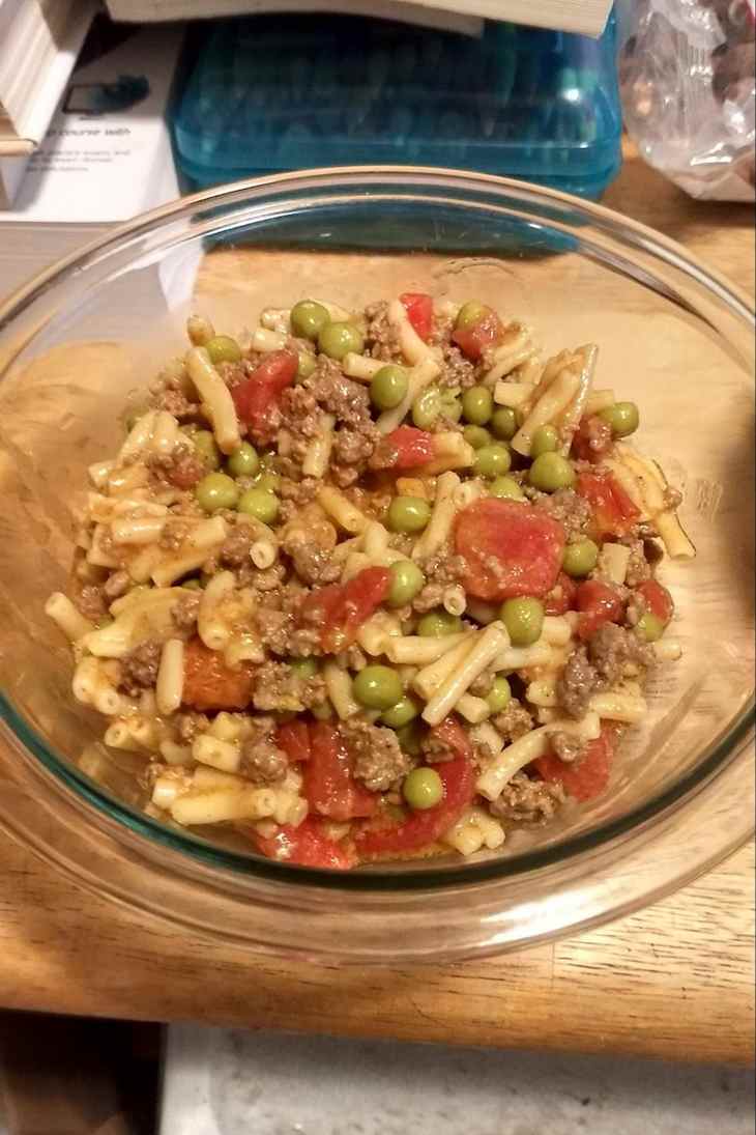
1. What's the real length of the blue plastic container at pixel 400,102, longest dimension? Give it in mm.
It's about 136 mm long.
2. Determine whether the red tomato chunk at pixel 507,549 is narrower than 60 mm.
yes
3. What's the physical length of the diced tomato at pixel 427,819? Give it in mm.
I'd put the diced tomato at pixel 427,819 at 33 mm.
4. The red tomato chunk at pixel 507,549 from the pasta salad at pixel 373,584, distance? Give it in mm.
Roughly 37 mm in a straight line.
